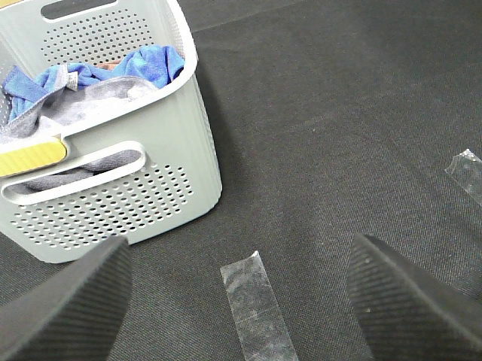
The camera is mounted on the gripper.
fingertips to the perforated basket at pixel (188, 150) along approach axis ... 9.4 inches
L/R of the grey towel at pixel (102, 97) w.r.t. gripper ... left
remaining stroke from fingertips to the grey towel at pixel (102, 97) ... 15.9 inches
